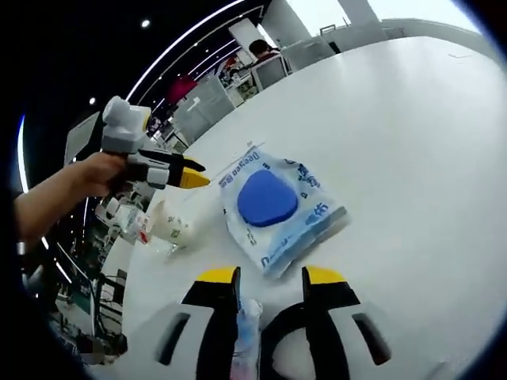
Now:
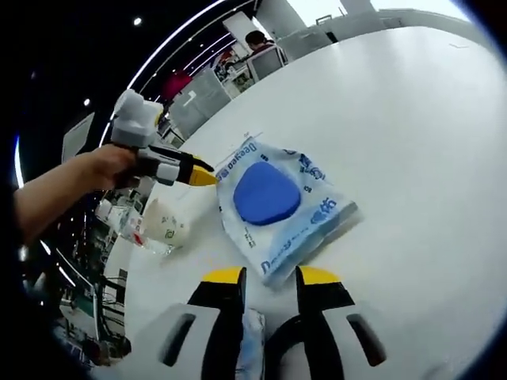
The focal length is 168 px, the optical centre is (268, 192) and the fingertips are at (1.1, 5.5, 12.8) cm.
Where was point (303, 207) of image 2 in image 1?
[300, 210]
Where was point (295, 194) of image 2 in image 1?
[292, 199]
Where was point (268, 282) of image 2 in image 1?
[267, 274]
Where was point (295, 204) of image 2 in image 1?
[292, 208]
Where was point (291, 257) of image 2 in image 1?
[287, 253]
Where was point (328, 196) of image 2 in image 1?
[321, 201]
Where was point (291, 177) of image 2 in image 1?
[290, 184]
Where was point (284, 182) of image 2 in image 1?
[283, 189]
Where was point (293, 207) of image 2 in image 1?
[291, 210]
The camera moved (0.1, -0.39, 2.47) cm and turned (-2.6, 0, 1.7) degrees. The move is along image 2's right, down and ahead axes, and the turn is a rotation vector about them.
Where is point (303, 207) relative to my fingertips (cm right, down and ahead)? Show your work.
In image 1: (300, 210)
Lens distortion: small
Without the rotation = (300, 210) rotated by (2.6, 0, -1.7) degrees = (300, 201)
Disparity in y = 201 − 207 = -6 px, too small to triangulate
Depth ≈ 16.9 cm
Right of the camera = (x − centre x) × depth / focal length = (303 − 268) × 16.9 / 168 = 3.5 cm
Down from the camera = (y − centre y) × depth / focal length = (207 − 192) × 16.9 / 168 = 1.5 cm
Offset = (right, down, depth) − fingertips = (3.5, 1.5, 16.9) − (1.1, 5.5, 12.8) = (2.4, -4.0, 4.1) cm
Would the fingertips close on that exact spot? no
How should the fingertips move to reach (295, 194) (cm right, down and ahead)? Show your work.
In image 1: (292, 199)
Lens distortion: small
Without the rotation = (292, 199) rotated by (2.6, 0, -1.7) degrees = (292, 191)
Disparity in x = 292 − 295 = -3 px, too small to triangulate
Depth ≈ 18.0 cm
Right of the camera = (x − centre x) × depth / focal length = (295 − 268) × 18.0 / 168 = 2.9 cm
Down from the camera = (y − centre y) × depth / focal length = (194 − 192) × 18.0 / 168 = 0.2 cm
Offset = (right, down, depth) − fingertips = (2.9, 0.2, 18.0) − (1.1, 5.5, 12.8) = (1.8, -5.3, 5.2) cm
Would the fingertips close on that exact spot? no
